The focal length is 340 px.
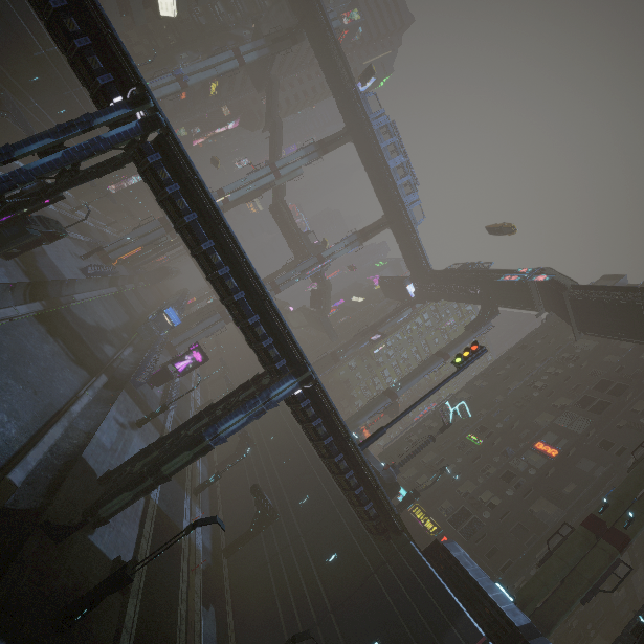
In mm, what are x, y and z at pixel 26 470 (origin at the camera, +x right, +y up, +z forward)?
(-12424, -6257, 14344)

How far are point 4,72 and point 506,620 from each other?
4744 centimetres

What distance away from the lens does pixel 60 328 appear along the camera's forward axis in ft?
85.8

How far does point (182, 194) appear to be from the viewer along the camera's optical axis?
49.5ft

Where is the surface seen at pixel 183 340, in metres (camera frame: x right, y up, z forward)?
(-20.73, -2.82, 50.63)

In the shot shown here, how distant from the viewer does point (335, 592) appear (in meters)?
20.4

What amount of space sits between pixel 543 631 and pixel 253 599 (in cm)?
1706

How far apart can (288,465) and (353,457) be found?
16.1 metres

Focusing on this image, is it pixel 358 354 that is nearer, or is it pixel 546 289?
pixel 546 289

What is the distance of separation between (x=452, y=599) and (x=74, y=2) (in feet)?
101

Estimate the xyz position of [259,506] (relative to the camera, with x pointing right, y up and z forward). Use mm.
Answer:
(-4968, -14621, 26863)

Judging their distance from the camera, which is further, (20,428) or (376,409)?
(376,409)

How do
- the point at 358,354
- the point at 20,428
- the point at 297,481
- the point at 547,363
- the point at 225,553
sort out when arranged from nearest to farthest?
the point at 20,428, the point at 225,553, the point at 297,481, the point at 547,363, the point at 358,354

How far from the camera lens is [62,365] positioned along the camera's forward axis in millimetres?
23253

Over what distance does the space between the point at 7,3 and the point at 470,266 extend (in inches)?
2074

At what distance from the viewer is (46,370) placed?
21277 mm

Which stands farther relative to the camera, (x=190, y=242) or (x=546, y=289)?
(x=546, y=289)

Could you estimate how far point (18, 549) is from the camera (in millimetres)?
11781

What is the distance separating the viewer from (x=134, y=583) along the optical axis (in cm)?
1571

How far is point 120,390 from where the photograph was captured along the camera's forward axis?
27269 millimetres

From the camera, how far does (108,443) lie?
20.6 m

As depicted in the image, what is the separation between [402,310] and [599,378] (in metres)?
31.5

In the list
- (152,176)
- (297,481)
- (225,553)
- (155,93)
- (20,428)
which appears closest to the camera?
(152,176)
